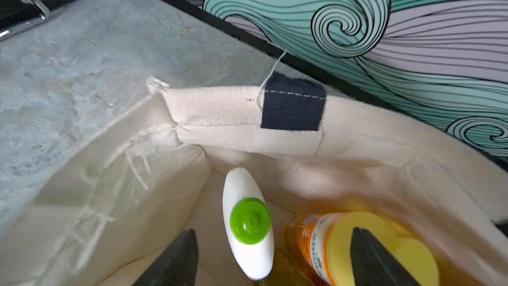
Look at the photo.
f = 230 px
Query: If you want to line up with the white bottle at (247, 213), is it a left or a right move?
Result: Left
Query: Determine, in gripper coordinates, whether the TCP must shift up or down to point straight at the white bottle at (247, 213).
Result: Down
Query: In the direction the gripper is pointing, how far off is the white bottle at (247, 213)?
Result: 5 centimeters
